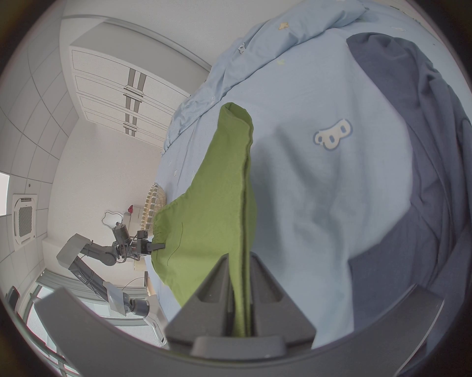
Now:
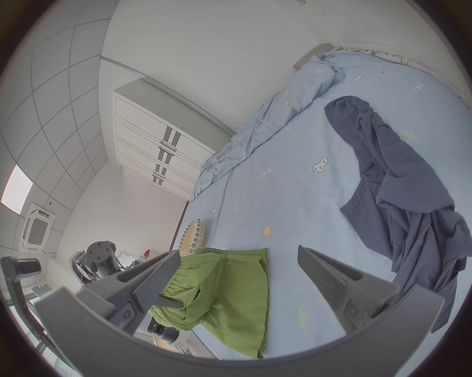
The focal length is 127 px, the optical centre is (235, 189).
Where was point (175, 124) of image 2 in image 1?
[139, 65]
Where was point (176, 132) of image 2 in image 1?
[141, 73]
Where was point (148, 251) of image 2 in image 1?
[131, 207]
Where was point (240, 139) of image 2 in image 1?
[212, 76]
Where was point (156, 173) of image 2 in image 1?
[127, 124]
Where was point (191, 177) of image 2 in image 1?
[165, 125]
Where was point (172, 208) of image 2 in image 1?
[151, 160]
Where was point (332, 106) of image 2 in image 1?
[361, 39]
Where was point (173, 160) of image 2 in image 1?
[142, 107]
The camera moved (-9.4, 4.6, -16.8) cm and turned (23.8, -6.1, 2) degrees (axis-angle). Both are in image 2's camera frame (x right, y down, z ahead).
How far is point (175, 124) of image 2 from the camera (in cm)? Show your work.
In image 1: (139, 65)
Lens distortion: too large to triangulate
Estimated depth: about 126.7 cm
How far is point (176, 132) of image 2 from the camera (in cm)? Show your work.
In image 1: (141, 73)
Lens distortion: too large to triangulate
Estimated depth: about 131.5 cm
